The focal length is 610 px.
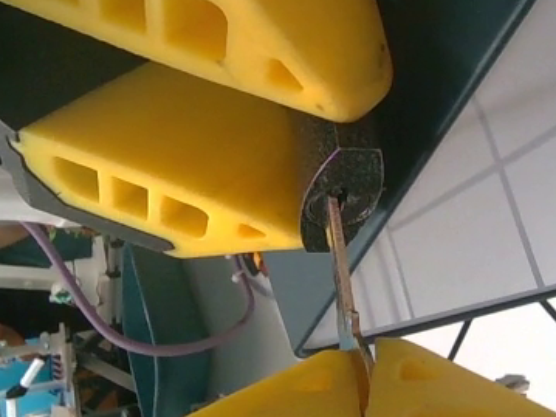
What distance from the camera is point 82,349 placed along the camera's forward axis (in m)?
3.759

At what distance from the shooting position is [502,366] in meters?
0.276

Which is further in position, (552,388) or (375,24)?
(552,388)

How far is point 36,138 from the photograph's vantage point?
0.128 meters

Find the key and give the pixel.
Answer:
(346, 295)

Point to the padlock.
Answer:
[343,196]

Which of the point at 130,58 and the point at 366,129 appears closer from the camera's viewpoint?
the point at 366,129

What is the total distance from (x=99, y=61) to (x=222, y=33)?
0.196 ft

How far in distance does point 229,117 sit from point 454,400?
0.079m

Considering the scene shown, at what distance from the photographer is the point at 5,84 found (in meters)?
0.135

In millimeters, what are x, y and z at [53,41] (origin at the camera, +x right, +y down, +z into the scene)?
(-51, -39, 143)

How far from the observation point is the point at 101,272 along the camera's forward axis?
4.816 ft

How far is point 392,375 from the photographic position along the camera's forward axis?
0.263 ft

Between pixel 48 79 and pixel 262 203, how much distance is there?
0.056 metres

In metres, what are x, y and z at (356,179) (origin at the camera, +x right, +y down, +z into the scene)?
(0.015, -0.006, 0.118)

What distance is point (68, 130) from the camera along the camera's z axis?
128mm

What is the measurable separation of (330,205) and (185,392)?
0.663 m

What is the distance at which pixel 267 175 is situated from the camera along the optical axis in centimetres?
12.4

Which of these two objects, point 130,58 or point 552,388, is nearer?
point 130,58
